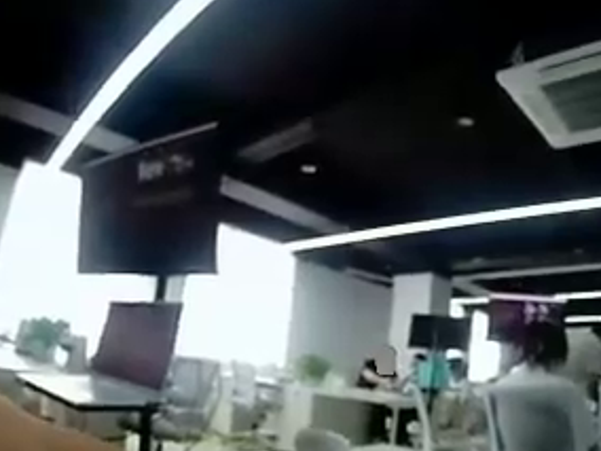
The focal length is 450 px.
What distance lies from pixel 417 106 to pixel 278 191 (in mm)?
2480

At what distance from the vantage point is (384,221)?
5.811 m

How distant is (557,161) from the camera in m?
3.677

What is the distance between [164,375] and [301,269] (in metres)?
5.672

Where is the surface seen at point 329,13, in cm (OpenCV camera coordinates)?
(18.7, -140.3, 272.3)

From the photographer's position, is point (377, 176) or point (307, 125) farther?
point (377, 176)

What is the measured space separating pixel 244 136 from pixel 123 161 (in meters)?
3.227

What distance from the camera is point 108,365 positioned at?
1.152 metres

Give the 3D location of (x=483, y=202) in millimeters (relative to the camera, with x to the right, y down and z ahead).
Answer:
(2066, -299, 4785)

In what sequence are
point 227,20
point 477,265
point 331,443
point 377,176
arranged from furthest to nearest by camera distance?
point 477,265
point 377,176
point 227,20
point 331,443

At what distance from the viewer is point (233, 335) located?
5.820 m

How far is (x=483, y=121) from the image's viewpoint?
136.49 inches

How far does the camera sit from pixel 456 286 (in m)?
6.441

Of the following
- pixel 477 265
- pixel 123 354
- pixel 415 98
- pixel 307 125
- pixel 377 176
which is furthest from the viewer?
pixel 477 265

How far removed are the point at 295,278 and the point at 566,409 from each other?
209.07 inches

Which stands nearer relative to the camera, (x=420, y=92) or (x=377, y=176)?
(x=420, y=92)

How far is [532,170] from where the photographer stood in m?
3.938

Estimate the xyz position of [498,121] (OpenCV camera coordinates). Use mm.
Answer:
(1634, -896, 3414)

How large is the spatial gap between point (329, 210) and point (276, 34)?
3.142 meters

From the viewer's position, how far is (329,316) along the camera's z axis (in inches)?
263.10

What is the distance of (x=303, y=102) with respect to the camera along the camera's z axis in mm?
3726

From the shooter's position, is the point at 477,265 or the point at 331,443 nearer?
the point at 331,443

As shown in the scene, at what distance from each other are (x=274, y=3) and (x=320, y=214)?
357.3 centimetres
